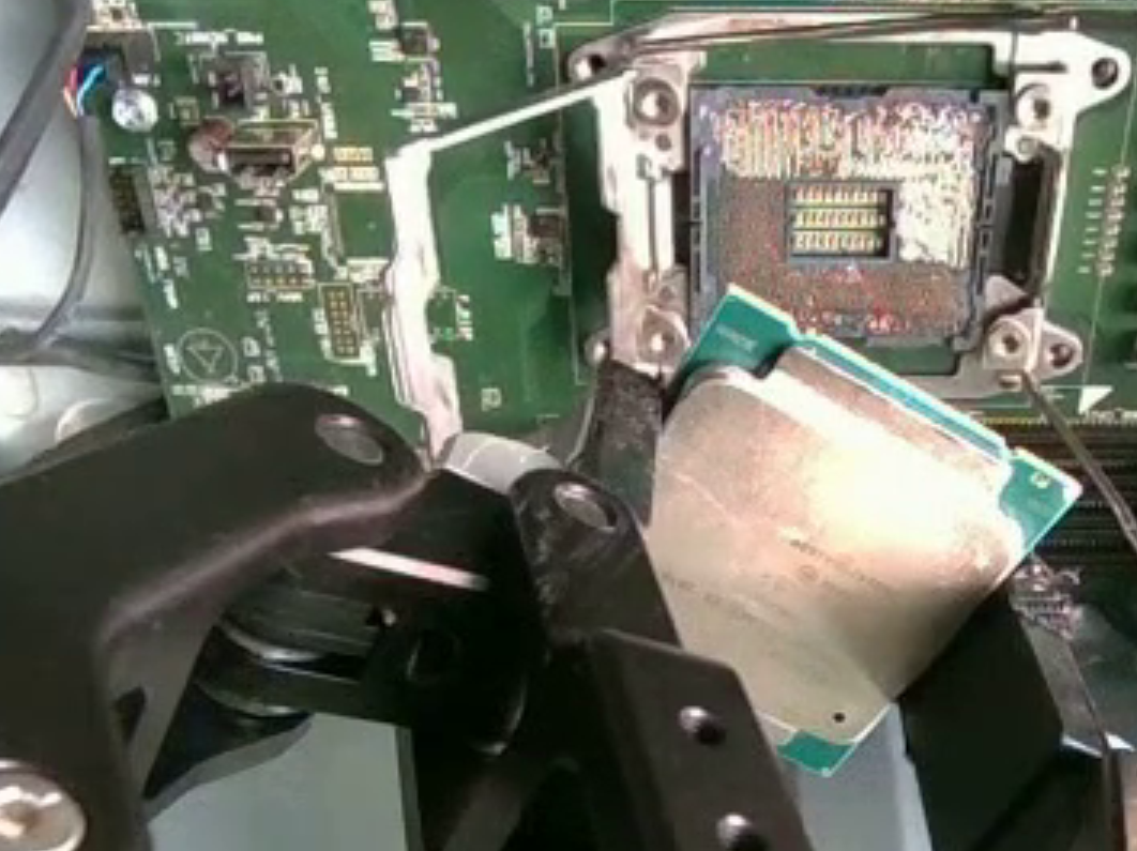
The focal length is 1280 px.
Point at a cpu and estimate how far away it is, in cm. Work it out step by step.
Location: (839, 525)
Opposite edges: (657, 456), (952, 631)
Size in pixels = √((952 − 657)² + (631 − 456)²) = 343 px
Actual size ≈ 3.9 cm
Depth = focal length × actual size / size in pixels = 1280 × 3.9 / 343 = 14.6 cm
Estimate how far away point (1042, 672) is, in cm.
12.8
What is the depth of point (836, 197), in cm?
24.4
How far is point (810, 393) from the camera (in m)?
0.137
